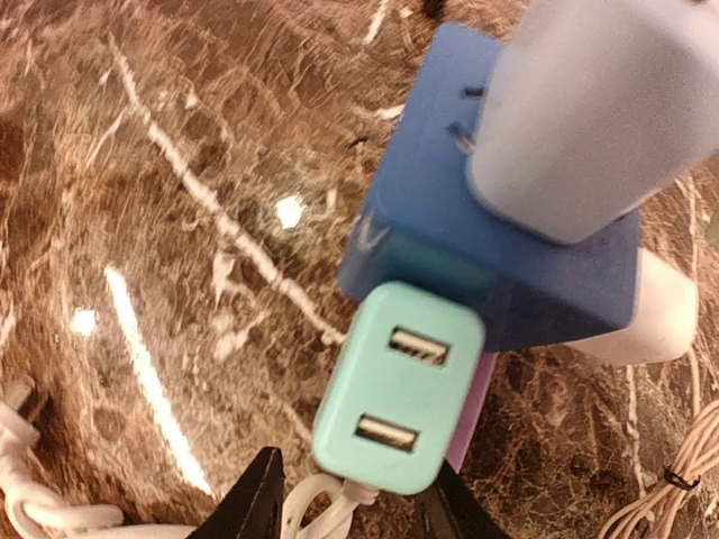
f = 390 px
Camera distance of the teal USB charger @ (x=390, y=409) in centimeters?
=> 6.9 centimeters.
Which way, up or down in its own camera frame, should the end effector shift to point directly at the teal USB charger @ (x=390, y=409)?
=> Up.
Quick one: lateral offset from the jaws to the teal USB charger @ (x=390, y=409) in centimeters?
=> 0.7 centimeters right.
